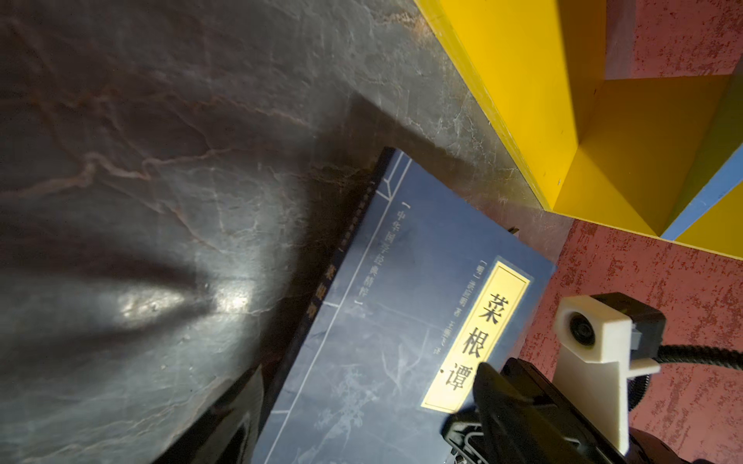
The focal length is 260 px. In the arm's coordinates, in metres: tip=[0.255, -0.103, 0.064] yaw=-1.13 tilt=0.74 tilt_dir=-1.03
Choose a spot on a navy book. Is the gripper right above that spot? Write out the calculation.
Navy book: at (427, 297)
Where the gripper would land: (321, 335)
Offset right in the picture ≈ 0.054 m
Offset up in the picture ≈ 0.001 m
Picture right, in the arm's axes = (cos(yaw), sin(yaw)) = (cos(-1.13), sin(-1.13)) = (0.427, -0.904)
Picture up, in the arm's axes = (-sin(yaw), cos(yaw)) = (0.904, 0.427)
Move = offset right * picture right + offset up * picture up = 0.054 * (0.427, -0.904) + 0.001 * (0.904, 0.427) = (0.024, -0.048) m
Target = tip + move = (0.255, -0.103) + (0.024, -0.048) = (0.279, -0.151) m
Distance to move = sqrt(0.024^2 + (-0.048)^2) = 0.054 m
Lined up (within 0.02 m)? 0.054 >= 0.02, so no
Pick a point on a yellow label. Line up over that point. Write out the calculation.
Yellow label: at (504, 289)
Where the gripper would land: (321, 335)
Offset right in the picture ≈ 0.109 m
Offset up in the picture ≈ -0.010 m, after correcting for the viewing angle (in raw pixels, the point is above the landing spot)
Picture right, in the arm's axes = (cos(yaw), sin(yaw)) = (cos(-1.13), sin(-1.13)) = (0.427, -0.904)
Picture up, in the arm's axes = (-sin(yaw), cos(yaw)) = (0.904, 0.427)
Move = offset right * picture right + offset up * picture up = 0.109 * (0.427, -0.904) + (-0.010) * (0.904, 0.427) = (0.038, -0.103) m
Target = tip + move = (0.255, -0.103) + (0.038, -0.103) = (0.293, -0.206) m
Distance to move = sqrt(0.038^2 + (-0.103)^2) = 0.110 m
Lined up before moving (within 0.02 m)? 0.110 >= 0.02, so no
